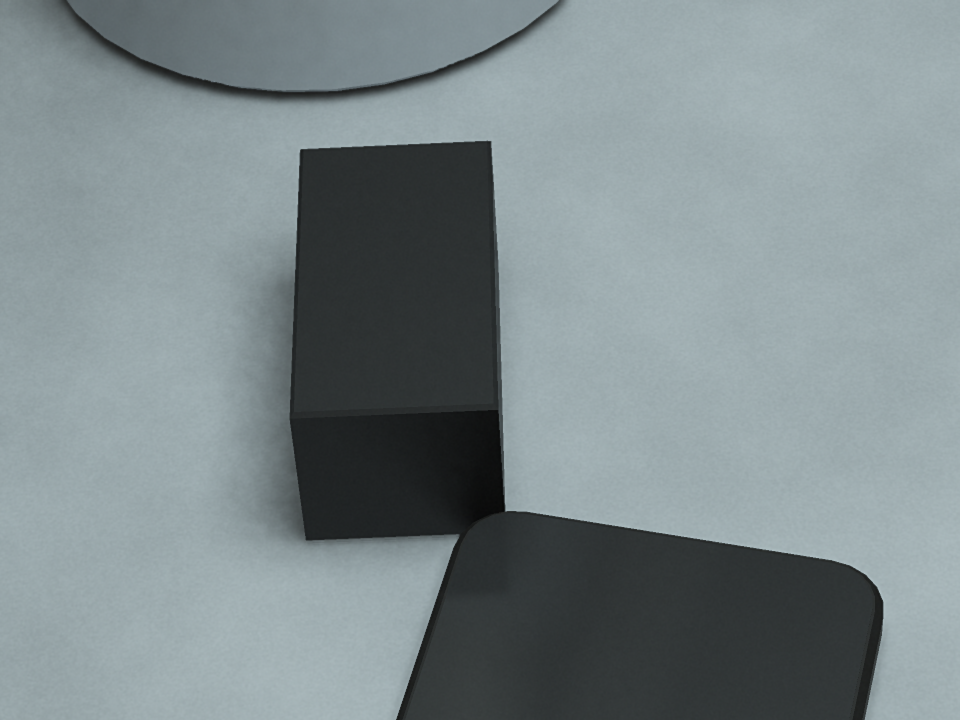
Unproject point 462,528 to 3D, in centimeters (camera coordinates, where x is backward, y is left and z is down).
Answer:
(-55.3, 0.3, 3.1)

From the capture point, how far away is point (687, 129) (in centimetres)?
62.8

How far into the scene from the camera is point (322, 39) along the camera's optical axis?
62.6 cm

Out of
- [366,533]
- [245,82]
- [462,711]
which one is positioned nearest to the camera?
[462,711]

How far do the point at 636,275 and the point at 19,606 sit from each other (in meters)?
0.139

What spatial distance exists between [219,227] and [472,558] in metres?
0.110

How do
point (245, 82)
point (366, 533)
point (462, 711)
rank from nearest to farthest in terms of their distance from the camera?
point (462, 711) < point (366, 533) < point (245, 82)

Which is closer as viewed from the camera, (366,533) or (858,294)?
(366,533)

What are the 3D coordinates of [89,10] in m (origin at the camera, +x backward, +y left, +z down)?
(-0.651, 0.083, -0.075)

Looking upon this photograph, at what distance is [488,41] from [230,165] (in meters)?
0.061

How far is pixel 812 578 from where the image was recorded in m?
0.533

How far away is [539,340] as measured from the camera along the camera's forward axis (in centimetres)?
58.8

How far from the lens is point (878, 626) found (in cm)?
52.7

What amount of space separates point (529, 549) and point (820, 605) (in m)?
0.053

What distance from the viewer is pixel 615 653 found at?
1.718ft

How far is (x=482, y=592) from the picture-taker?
53.4 cm

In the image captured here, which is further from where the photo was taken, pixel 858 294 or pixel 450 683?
pixel 858 294

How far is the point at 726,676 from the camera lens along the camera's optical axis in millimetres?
519

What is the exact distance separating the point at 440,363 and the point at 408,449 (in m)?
0.016

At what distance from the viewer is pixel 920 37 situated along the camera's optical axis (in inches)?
25.40

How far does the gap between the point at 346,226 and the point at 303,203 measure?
0.035 feet

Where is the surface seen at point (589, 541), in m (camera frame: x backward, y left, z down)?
(-0.541, -0.019, 0.032)
